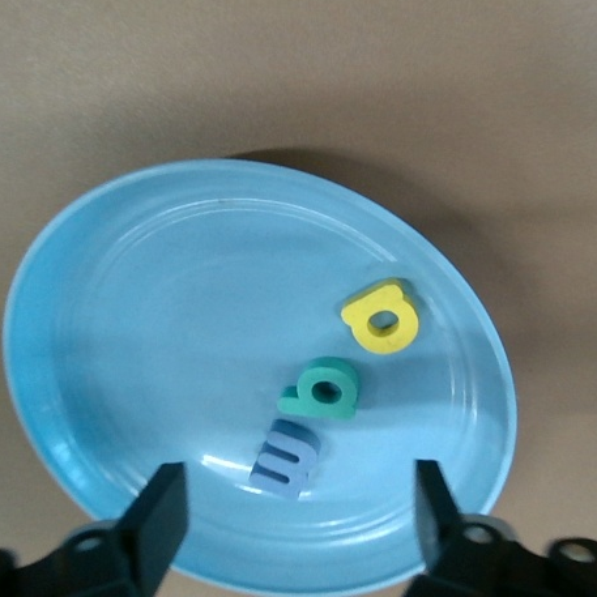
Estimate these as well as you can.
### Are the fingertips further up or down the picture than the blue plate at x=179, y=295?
Down

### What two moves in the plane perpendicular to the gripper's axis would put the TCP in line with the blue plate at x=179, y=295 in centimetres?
Left 5.0 cm; up 5.7 cm

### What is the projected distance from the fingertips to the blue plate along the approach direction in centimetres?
Approx. 3.8 cm

